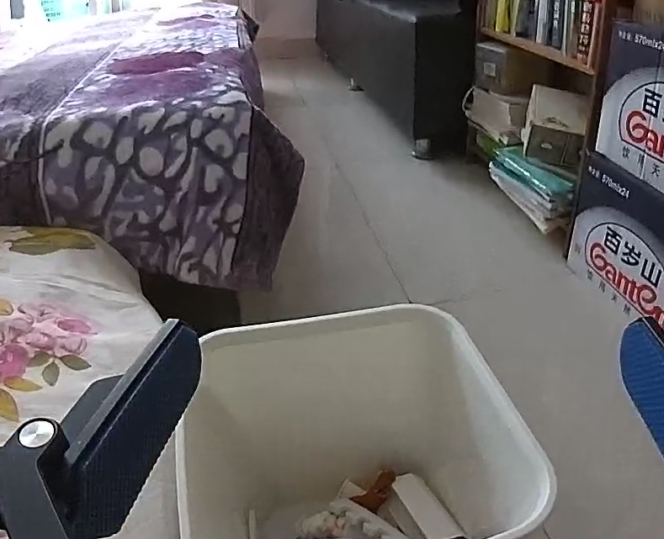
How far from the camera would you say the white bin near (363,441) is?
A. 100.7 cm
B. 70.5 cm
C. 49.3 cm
C. 49.3 cm
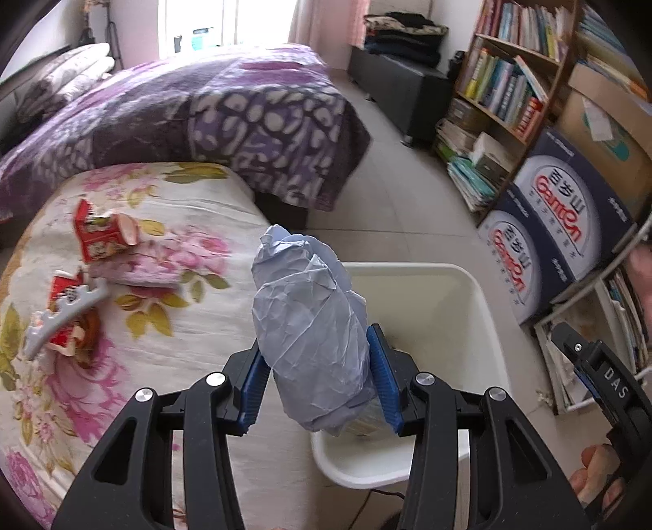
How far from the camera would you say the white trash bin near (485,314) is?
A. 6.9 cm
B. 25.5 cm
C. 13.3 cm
B. 25.5 cm
